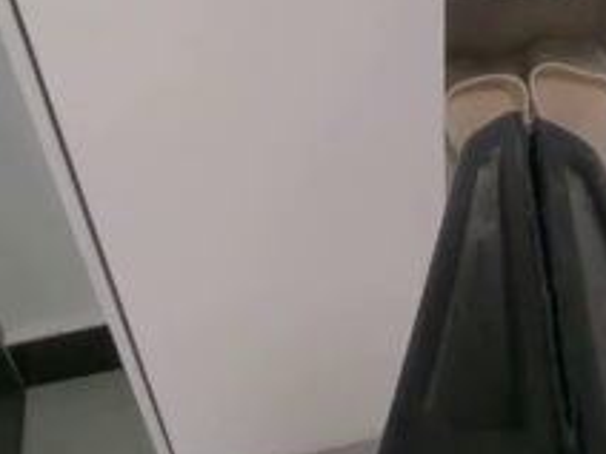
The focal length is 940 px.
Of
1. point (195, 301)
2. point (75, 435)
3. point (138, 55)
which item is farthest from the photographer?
point (75, 435)

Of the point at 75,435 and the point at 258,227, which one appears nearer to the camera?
the point at 258,227

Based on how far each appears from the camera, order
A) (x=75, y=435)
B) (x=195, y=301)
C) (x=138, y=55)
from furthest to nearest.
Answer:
(x=75, y=435) → (x=195, y=301) → (x=138, y=55)

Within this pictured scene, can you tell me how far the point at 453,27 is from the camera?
883mm

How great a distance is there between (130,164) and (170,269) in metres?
0.10

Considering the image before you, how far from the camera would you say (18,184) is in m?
0.95

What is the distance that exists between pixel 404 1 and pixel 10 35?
21.9cm

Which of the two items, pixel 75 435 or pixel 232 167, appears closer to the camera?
pixel 232 167

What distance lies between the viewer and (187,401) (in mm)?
784

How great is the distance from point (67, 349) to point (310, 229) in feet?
1.71

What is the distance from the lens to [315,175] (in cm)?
64.4

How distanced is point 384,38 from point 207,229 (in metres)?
0.18

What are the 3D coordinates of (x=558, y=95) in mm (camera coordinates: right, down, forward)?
(226, -117, 822)

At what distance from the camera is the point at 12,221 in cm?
98.0

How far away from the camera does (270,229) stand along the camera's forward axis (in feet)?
2.20

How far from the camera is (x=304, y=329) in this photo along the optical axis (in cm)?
75.1

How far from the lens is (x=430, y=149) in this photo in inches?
25.24

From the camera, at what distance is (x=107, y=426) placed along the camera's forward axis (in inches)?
42.26

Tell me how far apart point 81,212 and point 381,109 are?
200mm

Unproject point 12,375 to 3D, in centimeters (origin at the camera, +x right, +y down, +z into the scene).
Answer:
(-30.7, 15.8, 109.0)

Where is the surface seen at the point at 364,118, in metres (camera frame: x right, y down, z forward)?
(0.040, -0.071, 0.617)

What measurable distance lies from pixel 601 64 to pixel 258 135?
1.348ft
